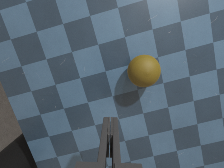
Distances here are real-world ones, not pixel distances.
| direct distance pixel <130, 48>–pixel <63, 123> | 15.7 cm |
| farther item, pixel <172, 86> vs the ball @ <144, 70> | pixel <172, 86> |
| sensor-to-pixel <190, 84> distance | 20.4 cm |
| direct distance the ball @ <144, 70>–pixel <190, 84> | 9.3 cm |
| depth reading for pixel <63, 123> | 21.9 cm |
